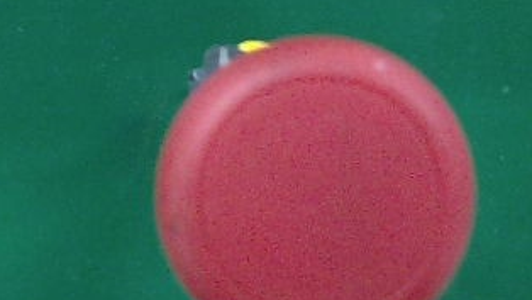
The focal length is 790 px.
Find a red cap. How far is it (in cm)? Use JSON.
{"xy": [314, 195], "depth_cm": 14.6}
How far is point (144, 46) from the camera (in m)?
0.16
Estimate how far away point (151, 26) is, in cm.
16.1
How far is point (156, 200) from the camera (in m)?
0.16
